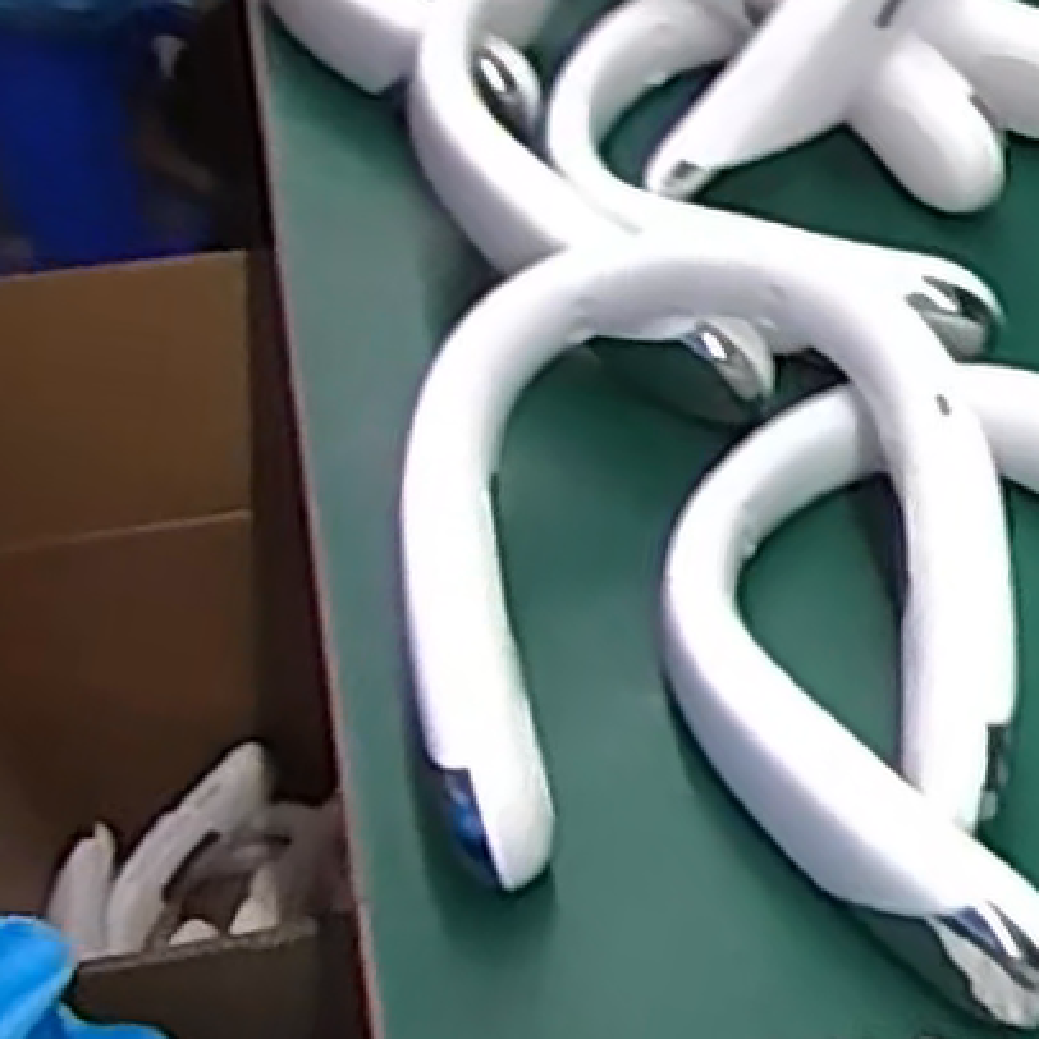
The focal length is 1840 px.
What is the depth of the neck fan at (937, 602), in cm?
59.5
